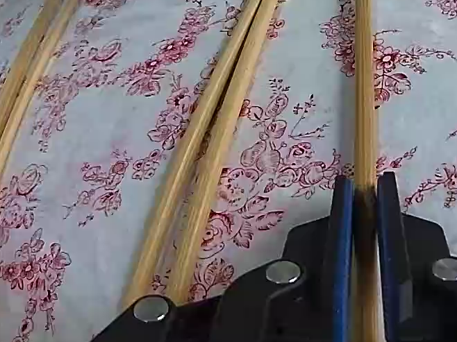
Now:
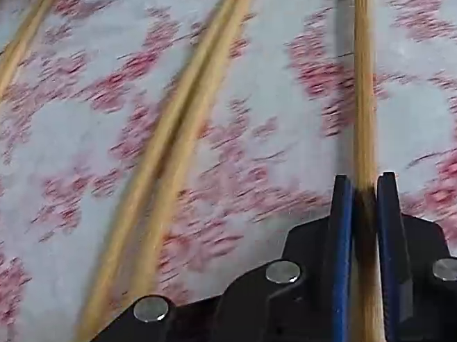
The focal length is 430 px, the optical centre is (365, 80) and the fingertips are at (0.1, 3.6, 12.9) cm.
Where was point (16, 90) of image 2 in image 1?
[49, 81]
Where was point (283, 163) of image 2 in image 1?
[324, 137]
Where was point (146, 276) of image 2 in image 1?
[189, 254]
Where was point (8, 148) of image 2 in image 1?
[43, 137]
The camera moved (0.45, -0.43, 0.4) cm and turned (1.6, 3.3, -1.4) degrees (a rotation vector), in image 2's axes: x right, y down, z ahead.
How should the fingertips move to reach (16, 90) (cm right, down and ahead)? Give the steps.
Match in image 1: (49, 81)
Lens distortion: too large to triangulate
Estimated depth ≈ 17.6 cm
Right of the camera ≈ -18.9 cm
Down from the camera ≈ 0.6 cm
From the fingertips = (right, down, depth) − fingertips = (-18.9, 0.6, 17.6) − (0.1, 3.6, 12.9) = (-19.0, -3.0, 4.7) cm
Would closing now pinch that exact spot? no
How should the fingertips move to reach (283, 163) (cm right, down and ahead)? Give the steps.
Match in image 1: (324, 137)
Lens distortion: too large to triangulate
Estimated depth ≈ 14.1 cm
Right of the camera = (x − centre x) × depth ÷ focal length = (283 − 365) × 14.1 ÷ 430 = -2.7 cm
Down from the camera = (y − centre y) × depth ÷ focal length = (163 − 80) × 14.1 ÷ 430 = 2.7 cm
From the fingertips = (right, down, depth) − fingertips = (-2.7, 2.7, 14.1) − (0.1, 3.6, 12.9) = (-2.8, -0.9, 1.2) cm
Would closing now pinch that exact spot? maybe
